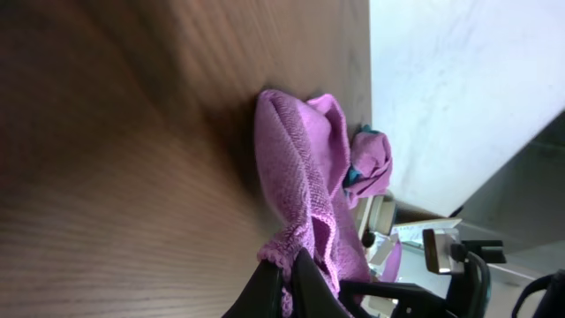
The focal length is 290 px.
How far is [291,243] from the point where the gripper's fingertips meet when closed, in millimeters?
8

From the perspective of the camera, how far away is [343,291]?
0.275 m

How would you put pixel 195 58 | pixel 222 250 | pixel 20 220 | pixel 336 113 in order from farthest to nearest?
pixel 336 113
pixel 222 250
pixel 195 58
pixel 20 220

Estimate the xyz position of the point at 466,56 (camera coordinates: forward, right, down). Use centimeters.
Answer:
(51.1, 32.7, -18.5)

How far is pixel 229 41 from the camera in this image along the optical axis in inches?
6.51

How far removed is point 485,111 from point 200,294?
2.268 feet

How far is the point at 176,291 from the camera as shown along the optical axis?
17.8 cm

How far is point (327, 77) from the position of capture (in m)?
0.340

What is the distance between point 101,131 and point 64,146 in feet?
0.047

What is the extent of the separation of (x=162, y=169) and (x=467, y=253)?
258 mm

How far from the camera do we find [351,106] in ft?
1.634

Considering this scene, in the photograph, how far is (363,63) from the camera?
19.67 inches

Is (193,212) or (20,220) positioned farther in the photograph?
(193,212)

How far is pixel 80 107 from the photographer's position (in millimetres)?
101

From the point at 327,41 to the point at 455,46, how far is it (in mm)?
319

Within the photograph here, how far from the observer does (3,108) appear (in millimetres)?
83

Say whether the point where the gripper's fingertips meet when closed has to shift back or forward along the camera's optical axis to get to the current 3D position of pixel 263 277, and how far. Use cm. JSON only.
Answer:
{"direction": "back", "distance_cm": 2.5}

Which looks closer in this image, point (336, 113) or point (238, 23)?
point (238, 23)

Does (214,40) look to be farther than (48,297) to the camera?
Yes

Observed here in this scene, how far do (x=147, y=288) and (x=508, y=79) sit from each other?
2.148 ft

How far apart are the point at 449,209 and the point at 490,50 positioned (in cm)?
103.1

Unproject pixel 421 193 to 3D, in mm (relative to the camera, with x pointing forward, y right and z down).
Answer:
(1250, 599, 150)

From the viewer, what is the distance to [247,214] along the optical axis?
9.45 inches

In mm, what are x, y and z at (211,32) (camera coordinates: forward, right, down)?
(151, -39, -67)

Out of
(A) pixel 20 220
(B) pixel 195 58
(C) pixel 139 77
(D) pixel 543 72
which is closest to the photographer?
(A) pixel 20 220

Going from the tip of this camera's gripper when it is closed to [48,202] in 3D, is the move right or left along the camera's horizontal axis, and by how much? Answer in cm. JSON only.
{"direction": "left", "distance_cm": 8.2}

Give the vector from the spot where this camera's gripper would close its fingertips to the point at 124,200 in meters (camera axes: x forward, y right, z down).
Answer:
(0.033, -0.071, -0.015)
